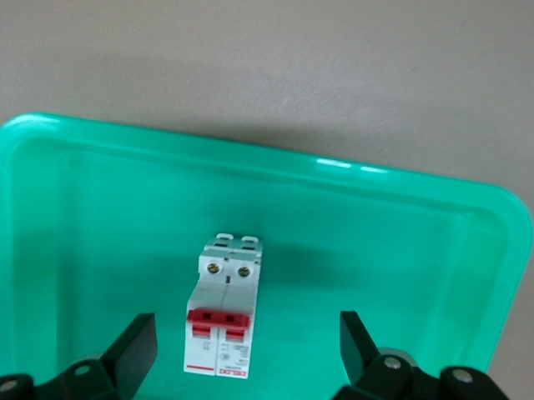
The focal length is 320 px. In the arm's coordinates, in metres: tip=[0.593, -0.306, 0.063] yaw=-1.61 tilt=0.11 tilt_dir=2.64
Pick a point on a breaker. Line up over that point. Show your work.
Breaker: at (223, 305)
Where the gripper would land: (247, 317)
Offset right in the picture ≈ -0.014 m
Offset up in the picture ≈ 0.003 m
Picture right, in the arm's axes = (cos(yaw), sin(yaw)) = (cos(-1.61), sin(-1.61)) = (-0.039, -0.999)
Picture up, in the arm's axes = (-sin(yaw), cos(yaw)) = (0.999, -0.039)
Move = offset right · picture right + offset up · picture up = -0.014 · (-0.039, -0.999) + 0.003 · (0.999, -0.039) = (0.004, 0.014) m
Goal = tip + move = (0.593, -0.306) + (0.004, 0.014) = (0.597, -0.292) m
Length of the move = √(0.004² + 0.014²) = 0.015 m
Lined up to begin with (within 0.02 m)? 0.015 < 0.02, so yes
